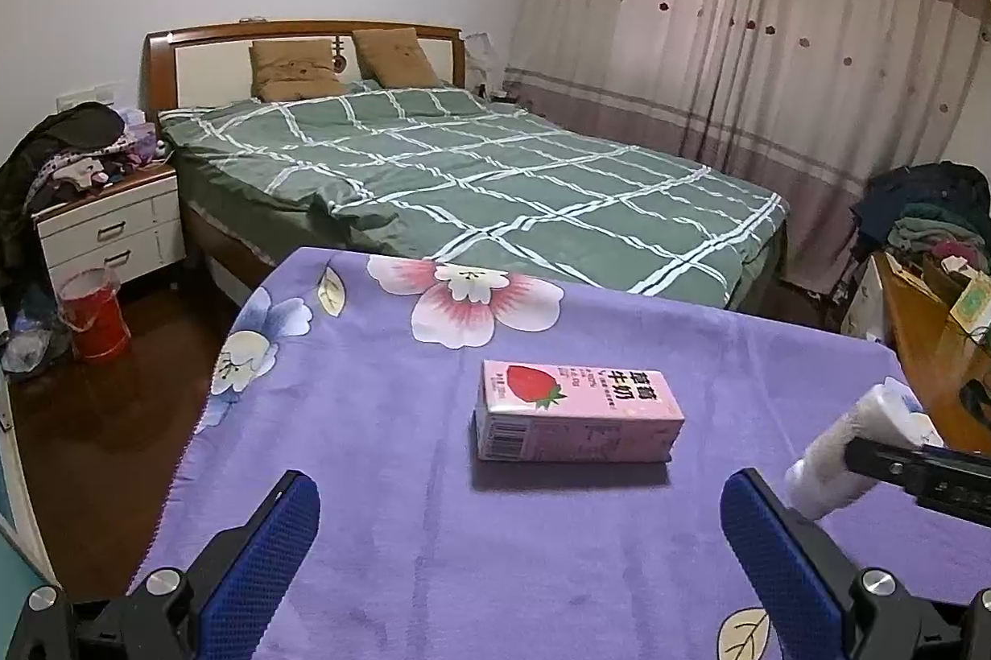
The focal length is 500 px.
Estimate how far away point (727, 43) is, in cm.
237.6
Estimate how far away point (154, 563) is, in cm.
17.9
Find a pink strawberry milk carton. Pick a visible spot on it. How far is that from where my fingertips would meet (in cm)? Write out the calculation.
Where the fingertips would meet: at (512, 471), depth ≈ 13.1 cm
Pink strawberry milk carton: at (538, 413), depth ≈ 27.1 cm
Ahead = object depth − fingertip depth = 27.1 − 13.1 = 14.0 cm
Right of the fingertips ≈ 1.4 cm
Down from the fingertips ≈ 0.4 cm
Distance = √(ahead² + right² + down²) = √(14.0² + 1.4² + 0.4²) = 14.1 cm
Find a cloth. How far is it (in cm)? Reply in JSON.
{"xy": [413, 173], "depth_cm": 133.1}
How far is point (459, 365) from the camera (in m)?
0.36
